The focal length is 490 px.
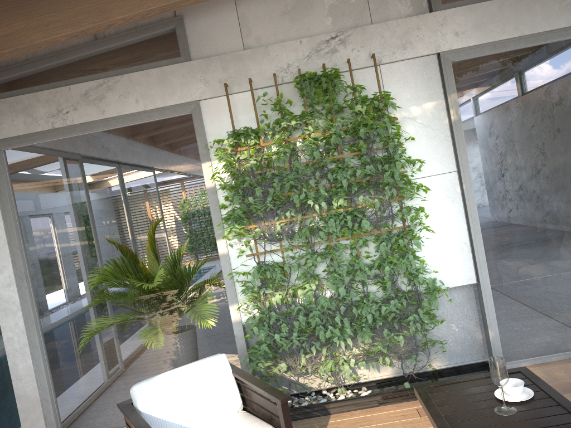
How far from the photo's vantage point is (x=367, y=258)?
3950 millimetres

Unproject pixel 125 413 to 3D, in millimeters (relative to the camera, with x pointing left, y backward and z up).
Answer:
(960, -2971, -1198)

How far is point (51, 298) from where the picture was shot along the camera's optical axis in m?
4.23

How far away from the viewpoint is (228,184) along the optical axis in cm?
390

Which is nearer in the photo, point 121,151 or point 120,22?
point 120,22

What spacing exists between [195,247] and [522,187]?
2.75 metres

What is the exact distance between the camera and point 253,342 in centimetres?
424

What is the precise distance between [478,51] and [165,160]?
107 inches

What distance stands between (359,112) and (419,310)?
162cm

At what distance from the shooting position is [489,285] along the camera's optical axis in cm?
406

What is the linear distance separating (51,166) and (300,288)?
234 centimetres

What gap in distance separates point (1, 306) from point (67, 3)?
253cm

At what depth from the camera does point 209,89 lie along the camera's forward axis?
406cm

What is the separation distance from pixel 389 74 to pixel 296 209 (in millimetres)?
1346

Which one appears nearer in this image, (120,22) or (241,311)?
(120,22)

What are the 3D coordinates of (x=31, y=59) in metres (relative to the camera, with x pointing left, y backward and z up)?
(2.13, -4.15, 1.30)

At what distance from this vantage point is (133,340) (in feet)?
13.9

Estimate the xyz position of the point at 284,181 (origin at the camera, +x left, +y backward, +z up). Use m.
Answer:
(0.01, -3.87, 0.26)

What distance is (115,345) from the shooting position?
4230mm

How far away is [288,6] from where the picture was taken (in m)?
4.04

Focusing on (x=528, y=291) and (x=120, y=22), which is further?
(x=528, y=291)
